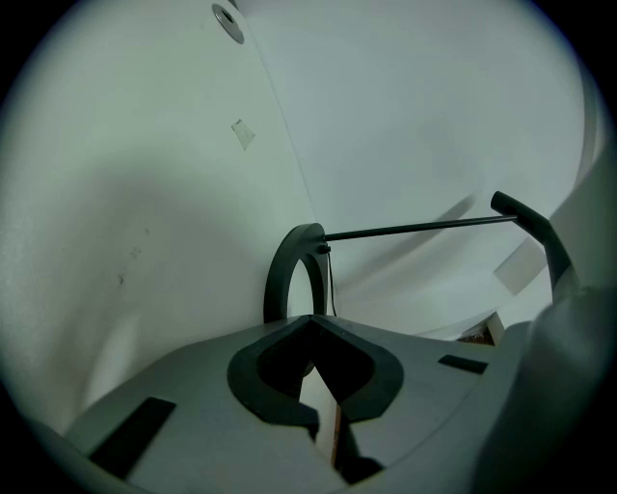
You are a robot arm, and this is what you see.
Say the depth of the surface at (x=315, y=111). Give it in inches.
6.6 in.

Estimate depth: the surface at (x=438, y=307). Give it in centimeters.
34.9 cm.

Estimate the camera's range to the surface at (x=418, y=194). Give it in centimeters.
22.8 cm.

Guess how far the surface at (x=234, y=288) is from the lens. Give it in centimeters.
7.2 cm.

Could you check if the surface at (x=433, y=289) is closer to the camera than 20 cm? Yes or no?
No.

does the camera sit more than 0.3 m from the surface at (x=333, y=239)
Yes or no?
No.

